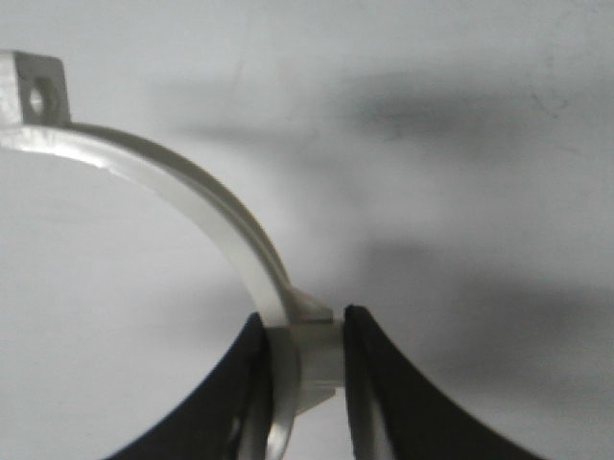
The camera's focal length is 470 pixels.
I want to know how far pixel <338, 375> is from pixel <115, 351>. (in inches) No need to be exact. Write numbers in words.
five inches
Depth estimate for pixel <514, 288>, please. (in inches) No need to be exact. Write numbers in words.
seven inches
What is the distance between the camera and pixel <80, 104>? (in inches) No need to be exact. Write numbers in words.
seven inches
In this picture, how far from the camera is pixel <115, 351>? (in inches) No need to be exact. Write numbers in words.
seven inches
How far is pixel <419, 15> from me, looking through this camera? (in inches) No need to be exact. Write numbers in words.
seven inches
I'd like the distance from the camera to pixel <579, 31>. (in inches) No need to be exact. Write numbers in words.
seven inches
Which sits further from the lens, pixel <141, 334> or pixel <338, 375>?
pixel <141, 334>
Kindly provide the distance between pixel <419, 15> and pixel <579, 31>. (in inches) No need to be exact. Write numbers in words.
two inches
